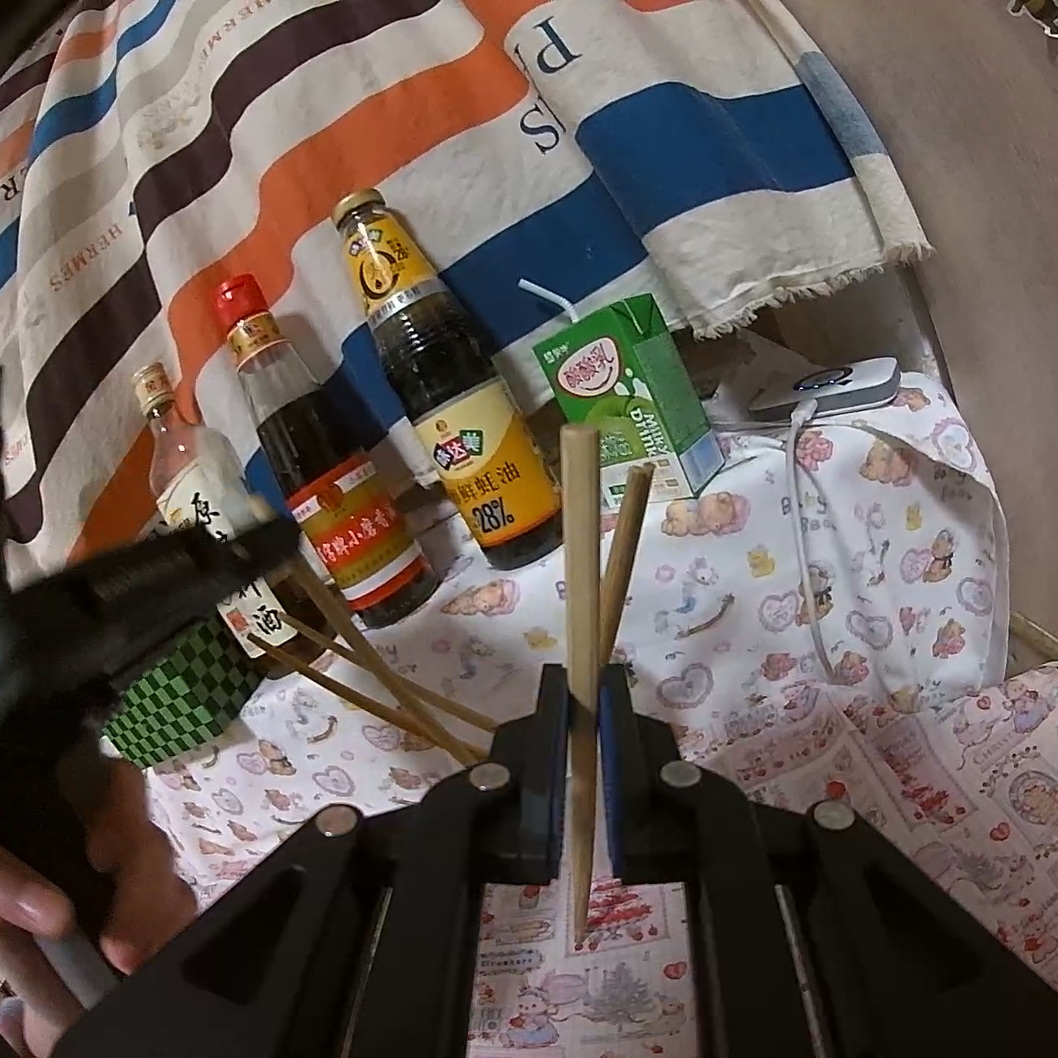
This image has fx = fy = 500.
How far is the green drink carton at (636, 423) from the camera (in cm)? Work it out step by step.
Real size ≈ 10.6 cm
Opposite edges: (588, 314), (670, 499)
Size in pixels = sqrt((670 - 588)^2 + (499 - 314)^2) = 202 px
Distance = focal length * real size / size in pixels = 500 * 10.6 / 202 = 26.2 cm
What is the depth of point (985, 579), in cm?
26.2
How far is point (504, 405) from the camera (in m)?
0.259
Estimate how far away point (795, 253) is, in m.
0.178
